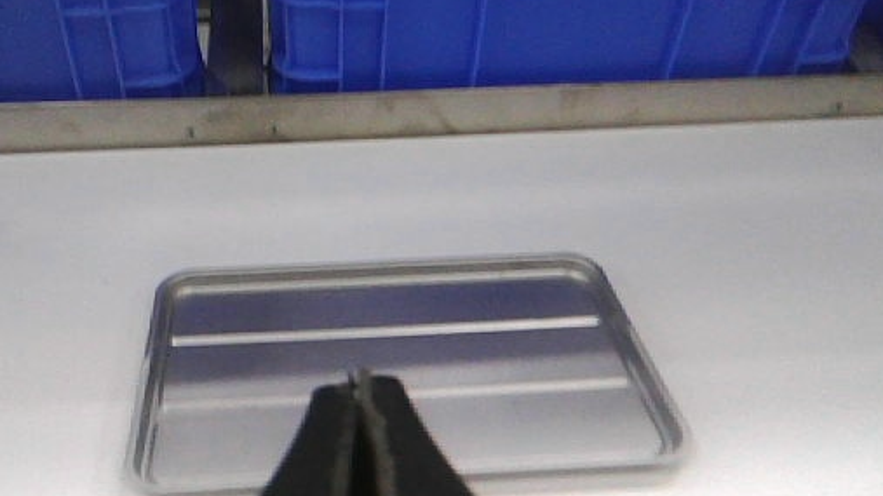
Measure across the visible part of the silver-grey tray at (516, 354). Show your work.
Actual span: about 23.6 cm
Edges: (142, 386), (644, 355)
Span in the image = sqrt((644 - 142)^2 + (386 - 355)^2) = 503 px
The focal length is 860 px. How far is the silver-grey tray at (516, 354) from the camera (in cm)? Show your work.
Distance from the camera = focal length * actual span / span in the image = 860 * 23.6 / 503 = 40.3 cm
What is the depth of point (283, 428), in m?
0.378
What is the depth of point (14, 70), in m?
0.566
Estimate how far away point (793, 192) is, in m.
0.542
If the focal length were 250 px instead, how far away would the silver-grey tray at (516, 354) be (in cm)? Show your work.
Distance from the camera = focal length * actual span / span in the image = 250 * 23.6 / 503 = 11.7 cm
